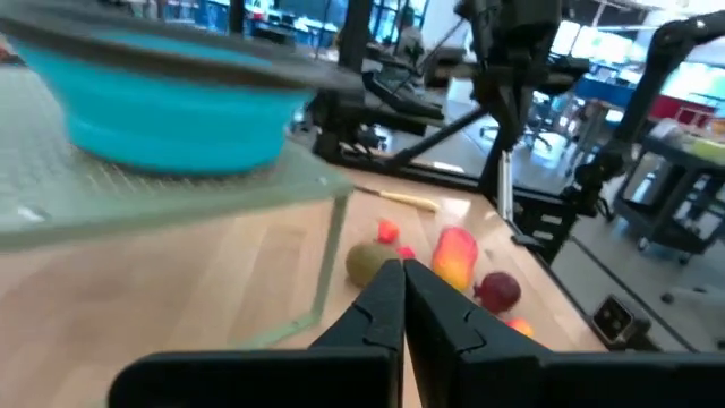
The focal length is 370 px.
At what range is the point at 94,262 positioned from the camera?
364 mm

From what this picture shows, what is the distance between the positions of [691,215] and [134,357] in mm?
4291

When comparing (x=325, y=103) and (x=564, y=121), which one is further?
(x=564, y=121)

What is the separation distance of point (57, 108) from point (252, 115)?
0.204m

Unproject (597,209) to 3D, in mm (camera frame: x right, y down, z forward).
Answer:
(563, 3, 882)

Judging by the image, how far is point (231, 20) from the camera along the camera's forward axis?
120.2 cm

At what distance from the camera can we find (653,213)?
3414 mm

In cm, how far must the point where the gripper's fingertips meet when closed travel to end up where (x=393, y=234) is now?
42.3

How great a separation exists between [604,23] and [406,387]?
6031 mm

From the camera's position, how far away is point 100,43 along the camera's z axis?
16.1 cm

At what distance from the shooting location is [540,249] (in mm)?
640

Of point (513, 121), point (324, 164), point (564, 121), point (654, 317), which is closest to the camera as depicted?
point (324, 164)

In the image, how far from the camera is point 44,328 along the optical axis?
288 mm

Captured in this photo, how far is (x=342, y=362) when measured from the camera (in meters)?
0.035

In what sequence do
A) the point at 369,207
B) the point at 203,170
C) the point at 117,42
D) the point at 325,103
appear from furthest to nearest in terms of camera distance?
the point at 325,103 → the point at 369,207 → the point at 203,170 → the point at 117,42

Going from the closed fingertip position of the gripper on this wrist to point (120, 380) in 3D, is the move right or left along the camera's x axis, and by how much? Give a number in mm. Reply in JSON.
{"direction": "left", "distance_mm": 35}

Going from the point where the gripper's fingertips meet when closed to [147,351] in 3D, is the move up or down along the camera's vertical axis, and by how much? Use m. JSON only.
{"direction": "down", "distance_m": 0.096}

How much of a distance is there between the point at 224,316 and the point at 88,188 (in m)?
0.182

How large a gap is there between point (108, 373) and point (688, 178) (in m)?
4.001

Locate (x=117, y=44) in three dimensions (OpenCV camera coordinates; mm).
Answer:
(-111, -73, 163)

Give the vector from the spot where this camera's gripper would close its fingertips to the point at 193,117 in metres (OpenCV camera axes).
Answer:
(-0.103, -0.068, 0.088)

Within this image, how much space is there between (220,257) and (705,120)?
4408 mm

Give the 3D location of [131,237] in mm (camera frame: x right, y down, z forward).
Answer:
(-264, 34, 412)

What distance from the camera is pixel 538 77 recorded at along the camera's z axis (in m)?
0.395

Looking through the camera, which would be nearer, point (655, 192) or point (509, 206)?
point (509, 206)

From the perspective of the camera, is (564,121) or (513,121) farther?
(564,121)

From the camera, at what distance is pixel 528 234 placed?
864mm
